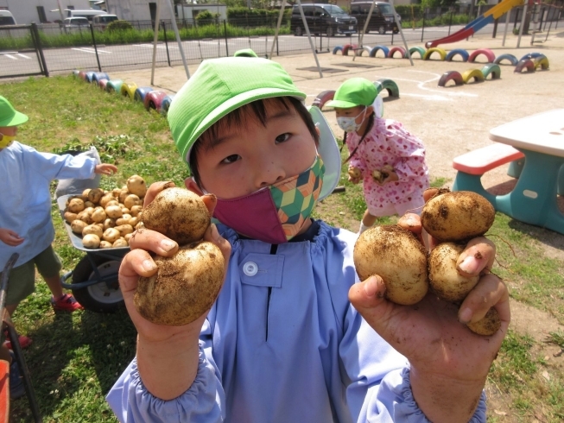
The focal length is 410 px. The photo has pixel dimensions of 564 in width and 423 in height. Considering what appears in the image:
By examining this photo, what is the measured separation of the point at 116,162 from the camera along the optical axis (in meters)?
6.53

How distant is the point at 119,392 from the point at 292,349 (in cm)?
58

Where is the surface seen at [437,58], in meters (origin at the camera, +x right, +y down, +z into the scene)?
(6.70, -6.61, 17.48)

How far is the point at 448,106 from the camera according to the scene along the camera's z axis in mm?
9469

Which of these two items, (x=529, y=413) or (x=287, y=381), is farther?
(x=529, y=413)

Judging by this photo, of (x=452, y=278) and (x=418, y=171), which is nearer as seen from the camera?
(x=452, y=278)

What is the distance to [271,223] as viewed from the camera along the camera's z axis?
145 centimetres

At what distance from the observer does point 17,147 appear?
312cm

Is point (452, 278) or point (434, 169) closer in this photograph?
point (452, 278)

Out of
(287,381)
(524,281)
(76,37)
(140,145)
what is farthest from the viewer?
(76,37)

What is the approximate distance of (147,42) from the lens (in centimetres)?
2697

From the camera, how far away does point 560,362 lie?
284cm

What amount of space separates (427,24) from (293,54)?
941 inches

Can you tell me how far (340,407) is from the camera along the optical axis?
4.74ft

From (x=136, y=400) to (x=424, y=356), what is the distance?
2.70ft

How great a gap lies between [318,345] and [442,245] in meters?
0.54

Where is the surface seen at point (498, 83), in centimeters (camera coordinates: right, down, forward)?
(640, -379, 1197)

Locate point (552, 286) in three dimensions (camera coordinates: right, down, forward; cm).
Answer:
(237, 66, 356)

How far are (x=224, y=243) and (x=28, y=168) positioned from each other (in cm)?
262

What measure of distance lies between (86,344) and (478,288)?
122 inches

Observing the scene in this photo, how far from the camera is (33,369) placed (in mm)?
2994

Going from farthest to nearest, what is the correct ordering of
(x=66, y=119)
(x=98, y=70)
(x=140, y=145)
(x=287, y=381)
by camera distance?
1. (x=98, y=70)
2. (x=66, y=119)
3. (x=140, y=145)
4. (x=287, y=381)

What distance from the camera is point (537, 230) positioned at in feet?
14.8
